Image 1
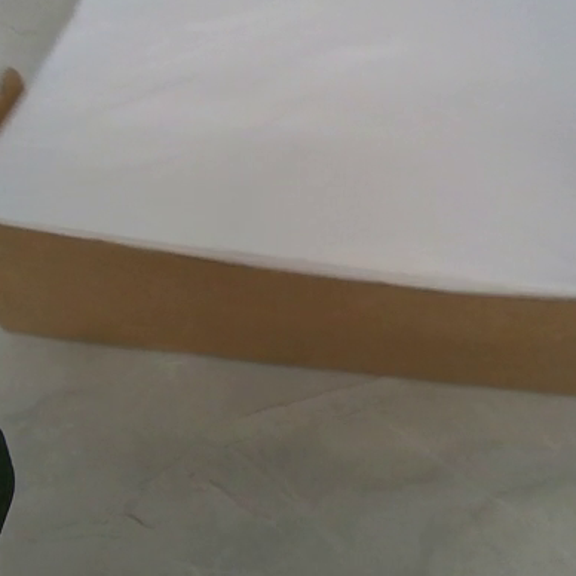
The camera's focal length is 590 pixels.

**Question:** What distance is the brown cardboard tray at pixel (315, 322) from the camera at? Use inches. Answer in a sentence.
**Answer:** The distance from the camera to the brown cardboard tray at pixel (315, 322) is 6.3 inches.

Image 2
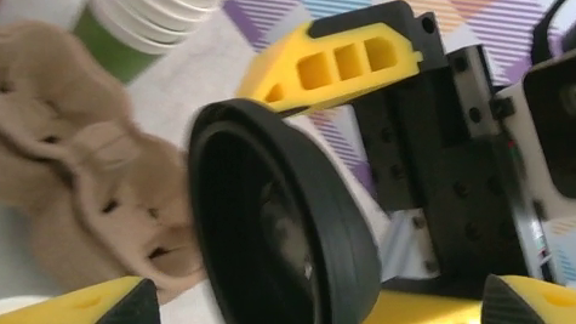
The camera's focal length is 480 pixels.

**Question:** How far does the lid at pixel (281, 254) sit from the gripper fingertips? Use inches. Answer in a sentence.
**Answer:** The straight-line distance between the gripper tips and the lid at pixel (281, 254) is 2.0 inches.

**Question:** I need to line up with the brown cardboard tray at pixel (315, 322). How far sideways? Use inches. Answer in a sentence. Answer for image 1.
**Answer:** The arm's lateral step to align the jaws with the brown cardboard tray at pixel (315, 322) is 0.2 inches right.

